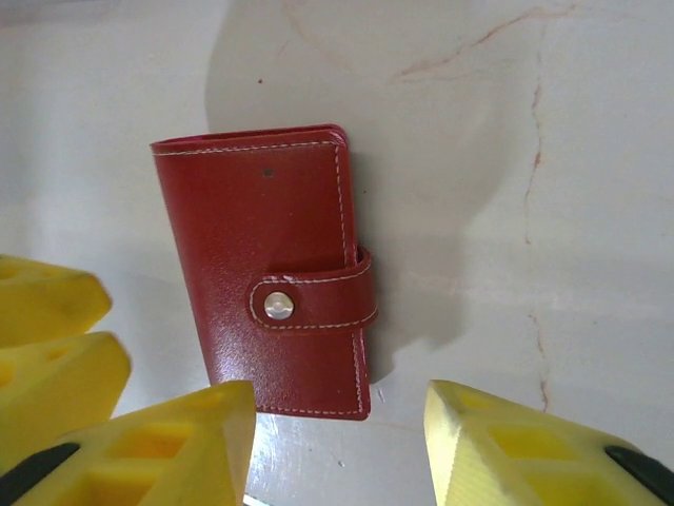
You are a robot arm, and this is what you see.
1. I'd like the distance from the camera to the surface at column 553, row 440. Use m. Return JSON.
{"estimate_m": 0.067}
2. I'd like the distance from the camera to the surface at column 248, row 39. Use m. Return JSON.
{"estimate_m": 0.135}
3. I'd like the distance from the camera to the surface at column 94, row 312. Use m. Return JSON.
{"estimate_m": 0.140}
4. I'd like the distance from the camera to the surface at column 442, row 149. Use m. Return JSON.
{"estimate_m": 0.119}
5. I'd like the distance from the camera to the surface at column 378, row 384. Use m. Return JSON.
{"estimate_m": 0.161}
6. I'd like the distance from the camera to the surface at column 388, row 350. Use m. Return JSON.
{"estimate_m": 0.153}
